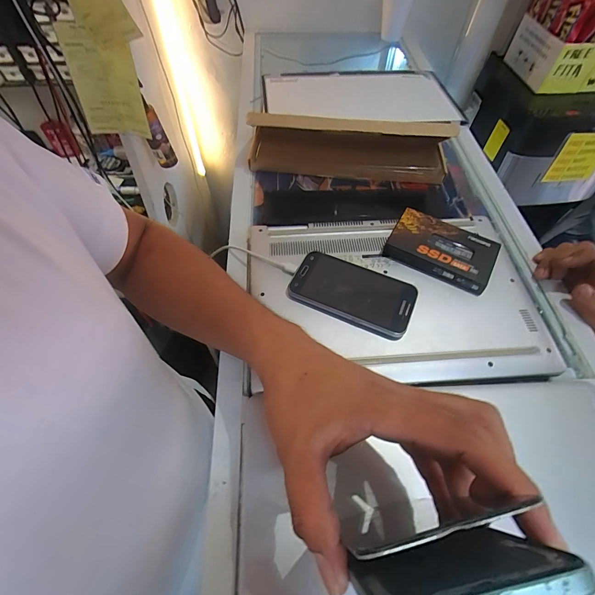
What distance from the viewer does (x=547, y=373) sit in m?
0.316

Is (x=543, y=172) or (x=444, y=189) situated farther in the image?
(x=543, y=172)

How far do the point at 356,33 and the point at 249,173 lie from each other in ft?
1.693

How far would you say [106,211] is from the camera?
292 mm

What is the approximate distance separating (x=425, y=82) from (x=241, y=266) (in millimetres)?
547

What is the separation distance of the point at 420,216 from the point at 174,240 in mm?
281

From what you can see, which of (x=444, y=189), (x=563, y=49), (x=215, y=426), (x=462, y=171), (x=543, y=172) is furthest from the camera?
(x=543, y=172)

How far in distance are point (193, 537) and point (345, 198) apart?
1.391 feet

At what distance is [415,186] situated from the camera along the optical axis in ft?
1.589

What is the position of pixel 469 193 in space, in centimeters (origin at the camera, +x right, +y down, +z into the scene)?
(27.1, -16.4, 51.6)

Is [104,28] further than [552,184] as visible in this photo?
No

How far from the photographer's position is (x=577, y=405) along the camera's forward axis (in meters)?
0.304

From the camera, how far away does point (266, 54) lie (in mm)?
775

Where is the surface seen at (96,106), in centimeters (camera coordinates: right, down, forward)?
(-30.8, -29.2, 50.3)

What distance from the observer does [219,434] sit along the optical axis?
0.304 meters

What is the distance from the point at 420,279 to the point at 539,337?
12.9cm

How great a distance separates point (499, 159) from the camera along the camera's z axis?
0.804 meters

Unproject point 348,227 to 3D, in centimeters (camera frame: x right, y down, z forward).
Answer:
(6.4, -8.7, 40.9)

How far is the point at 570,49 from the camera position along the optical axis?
651mm

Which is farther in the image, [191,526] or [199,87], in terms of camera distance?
[199,87]

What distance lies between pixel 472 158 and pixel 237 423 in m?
0.526

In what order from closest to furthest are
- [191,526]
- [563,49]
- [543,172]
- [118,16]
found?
[191,526] < [118,16] < [563,49] < [543,172]

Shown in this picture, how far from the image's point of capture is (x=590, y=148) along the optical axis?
721mm
